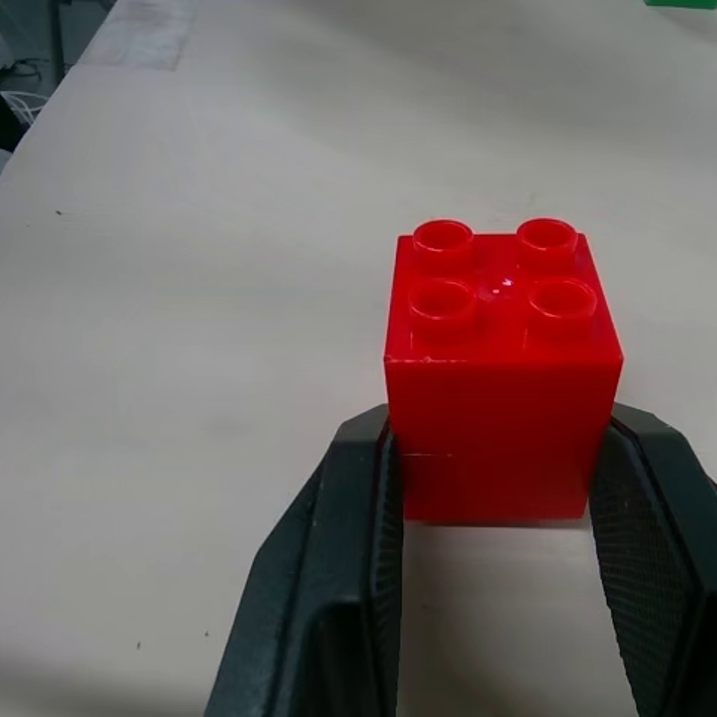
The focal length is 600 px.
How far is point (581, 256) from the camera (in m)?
0.089
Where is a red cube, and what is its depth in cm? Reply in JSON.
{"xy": [505, 357], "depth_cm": 7.3}
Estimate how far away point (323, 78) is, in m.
0.180
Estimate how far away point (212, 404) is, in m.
0.108
